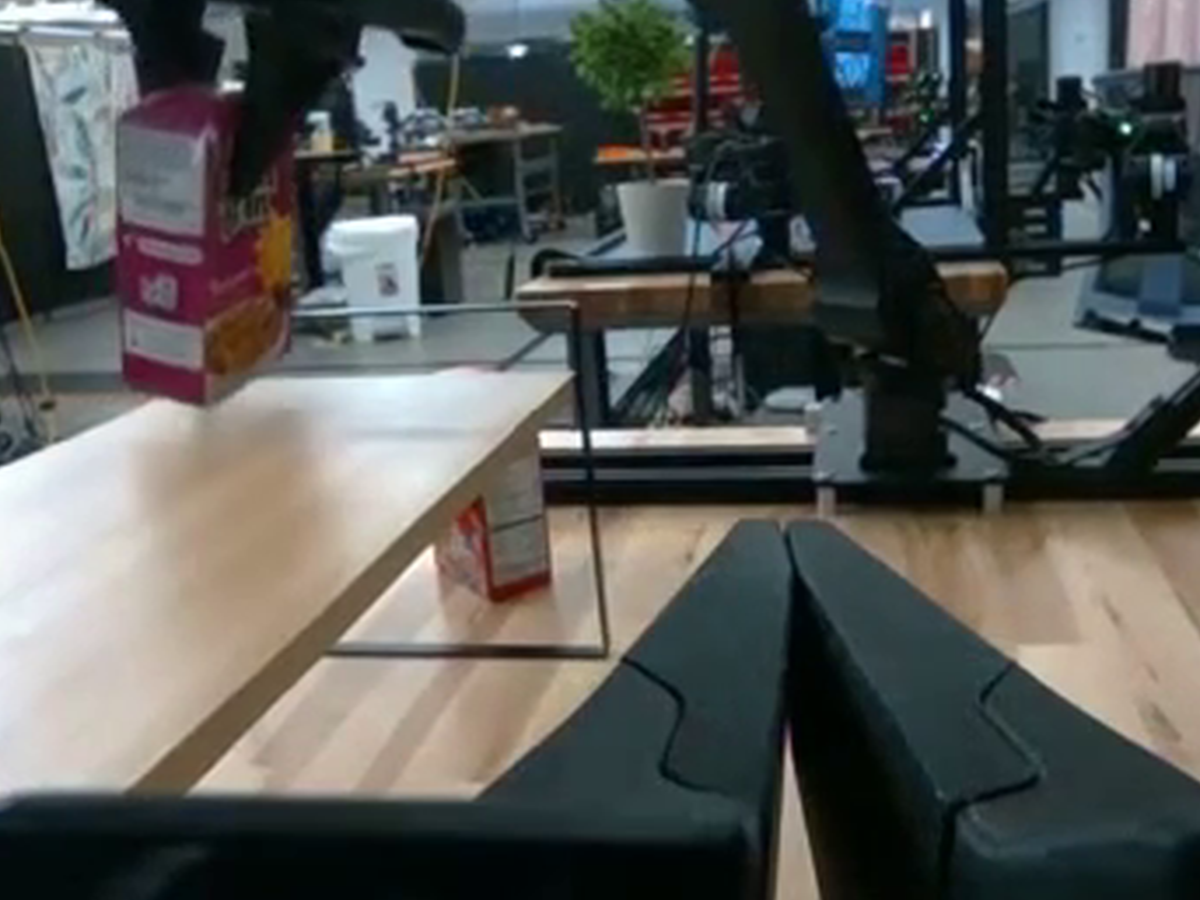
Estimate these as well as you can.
If this photo were printed on thin paper and viewed from the front, which side would the pink Raisin Bran box @ (204,232) be on, right or left?
Left.
If this photo were placed immediately to the left of another photo, would the pink Raisin Bran box @ (204,232) be closer to the join than to this photo's outer edge?
No.
